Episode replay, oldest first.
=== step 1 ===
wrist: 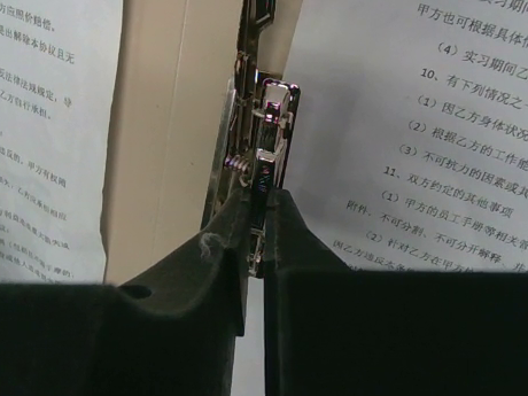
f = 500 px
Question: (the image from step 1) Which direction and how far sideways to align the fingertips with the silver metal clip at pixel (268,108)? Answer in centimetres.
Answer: 0.3 centimetres to the right

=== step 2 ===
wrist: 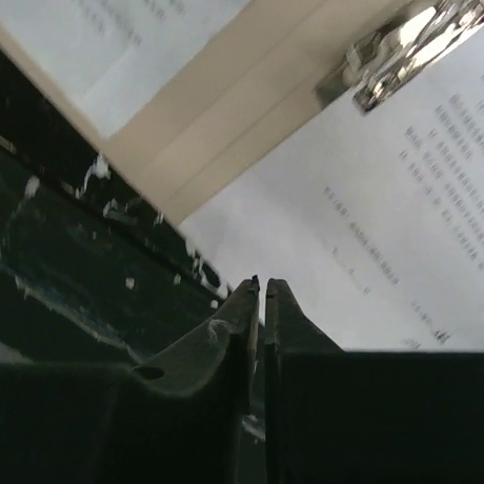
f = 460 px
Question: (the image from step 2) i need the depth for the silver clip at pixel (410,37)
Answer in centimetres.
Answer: Approximately 20.4 centimetres

